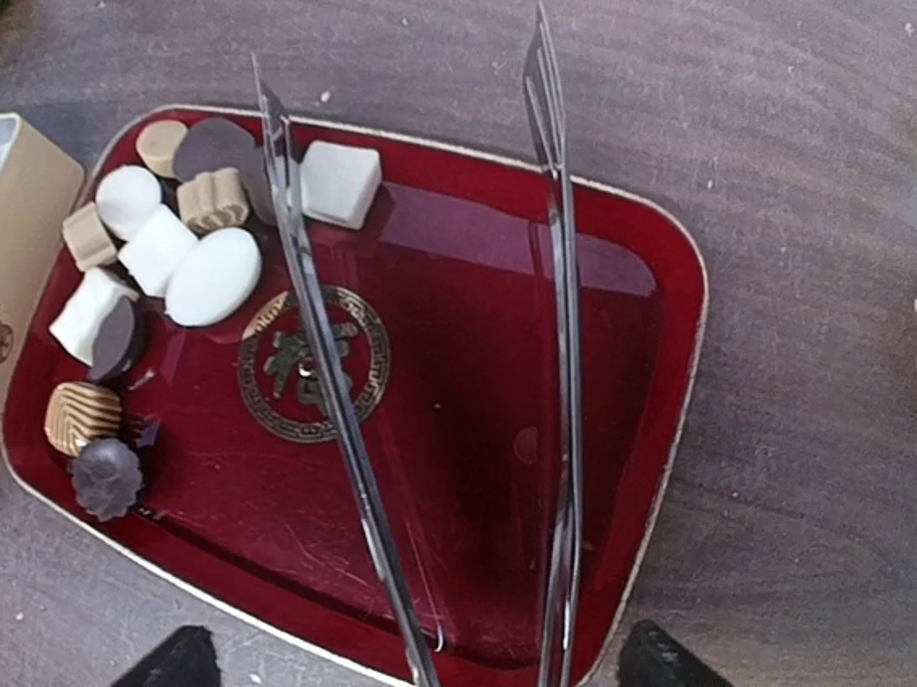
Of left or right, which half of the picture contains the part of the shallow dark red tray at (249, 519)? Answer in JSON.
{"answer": "left"}

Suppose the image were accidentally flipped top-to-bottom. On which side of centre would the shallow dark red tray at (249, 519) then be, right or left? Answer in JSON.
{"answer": "left"}

